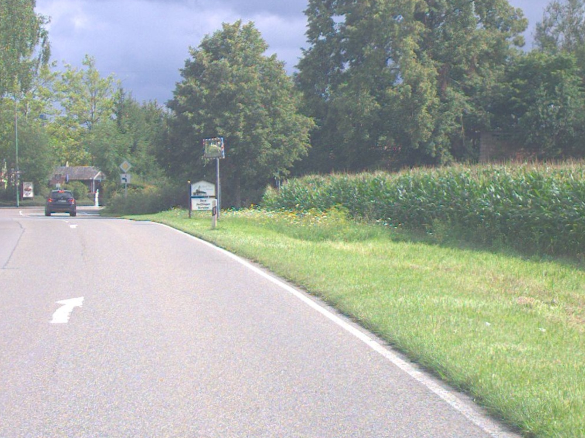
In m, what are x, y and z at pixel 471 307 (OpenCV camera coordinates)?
(2.11, 1.04, 23.83)

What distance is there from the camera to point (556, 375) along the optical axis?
609 inches

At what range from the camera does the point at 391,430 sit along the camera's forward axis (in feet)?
42.1

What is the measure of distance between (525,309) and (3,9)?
157ft

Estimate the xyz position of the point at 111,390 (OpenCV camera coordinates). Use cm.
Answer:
(-137, 130, 1521)

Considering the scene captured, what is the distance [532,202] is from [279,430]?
113 feet

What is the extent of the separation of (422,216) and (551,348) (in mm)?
43463

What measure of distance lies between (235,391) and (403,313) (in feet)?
25.9

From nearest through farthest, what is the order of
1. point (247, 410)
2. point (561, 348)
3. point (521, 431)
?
point (521, 431) → point (247, 410) → point (561, 348)

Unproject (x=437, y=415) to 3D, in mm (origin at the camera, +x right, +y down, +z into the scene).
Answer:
(986, 1335, 13762)

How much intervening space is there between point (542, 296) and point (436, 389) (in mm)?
11742

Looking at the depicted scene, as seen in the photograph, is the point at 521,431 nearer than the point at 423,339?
Yes

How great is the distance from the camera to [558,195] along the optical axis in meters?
43.9

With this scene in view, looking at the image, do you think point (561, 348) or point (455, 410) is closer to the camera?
point (455, 410)

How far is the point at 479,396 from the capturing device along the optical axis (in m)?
15.0

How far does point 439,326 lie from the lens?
68.7ft

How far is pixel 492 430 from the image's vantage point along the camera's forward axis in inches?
505

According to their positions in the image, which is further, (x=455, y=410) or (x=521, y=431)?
(x=455, y=410)

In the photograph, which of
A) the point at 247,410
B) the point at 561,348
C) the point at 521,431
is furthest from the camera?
the point at 561,348

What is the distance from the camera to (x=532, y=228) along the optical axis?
46.4 m

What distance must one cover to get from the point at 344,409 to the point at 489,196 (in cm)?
3788

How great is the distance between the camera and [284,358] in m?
18.1

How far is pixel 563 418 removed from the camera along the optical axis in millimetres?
12549
